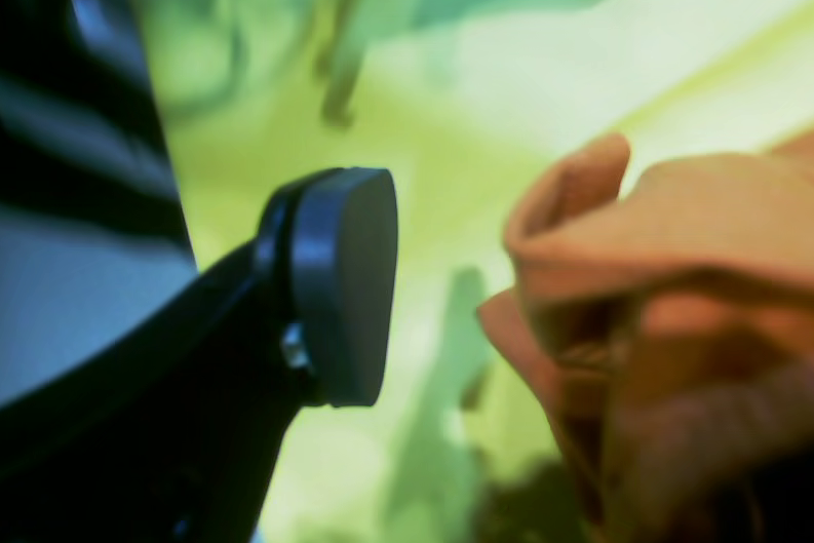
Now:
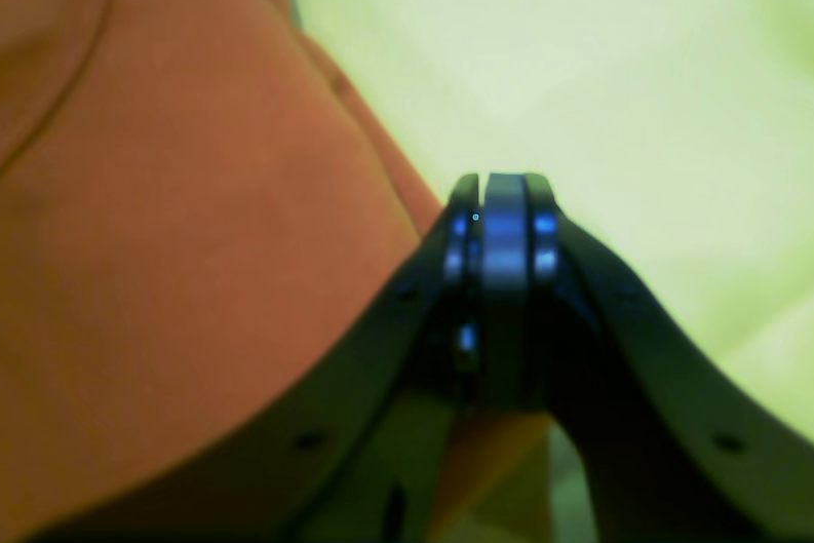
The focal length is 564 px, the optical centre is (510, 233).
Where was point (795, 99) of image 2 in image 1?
out of view
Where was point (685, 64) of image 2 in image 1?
out of view
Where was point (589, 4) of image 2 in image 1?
out of view
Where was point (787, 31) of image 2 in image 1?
out of view
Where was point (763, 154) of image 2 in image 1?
out of view
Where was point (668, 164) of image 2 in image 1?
out of view
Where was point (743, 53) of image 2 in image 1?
out of view
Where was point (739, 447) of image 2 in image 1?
on the gripper
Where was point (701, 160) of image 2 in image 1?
out of view
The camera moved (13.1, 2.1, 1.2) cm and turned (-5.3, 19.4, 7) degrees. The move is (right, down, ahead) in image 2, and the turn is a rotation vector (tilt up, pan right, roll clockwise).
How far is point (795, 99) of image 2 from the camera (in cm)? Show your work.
Match in image 1: out of view, so can't triangulate
Depth by eye ≈ 18.2 cm
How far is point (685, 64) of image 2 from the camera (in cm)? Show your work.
Match in image 1: out of view, so can't triangulate
Depth by eye ≈ 18.1 cm
